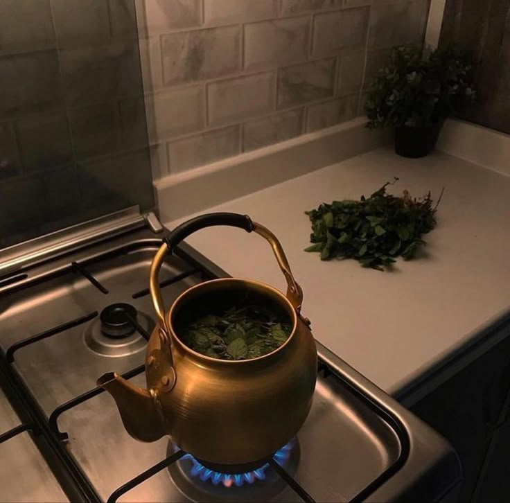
Would you mind estimating how wide the kettle handle is? Use m. Leave out the unit.

0.139

is the burner cap thinner than 0.1 m across
Yes or no?

Yes.

0.37 m wide hole, the brass kettle pass or not
Yes or no?

Yes.

